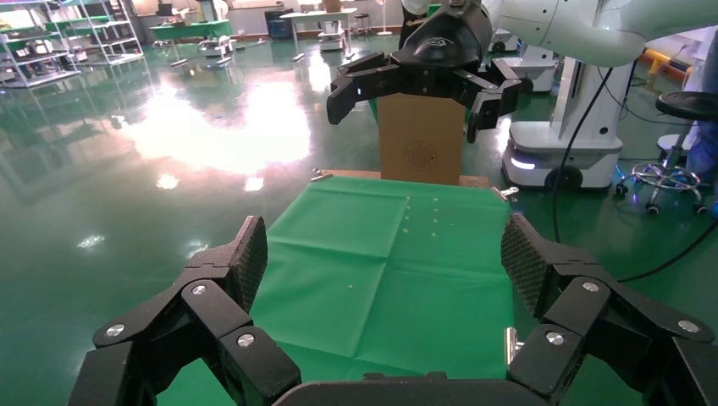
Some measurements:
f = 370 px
Q: what depth is point (119, 24) at
I need it in feet.
A: 18.0ft from the camera.
Q: How far is the cardboard box seen at (421, 139) from point (18, 223) in feet?
A: Around 7.8ft, point to point.
Q: Point (278, 96) vs point (613, 202): how much deeper into the scene is the first in feet?
A: The gap is 6.8ft.
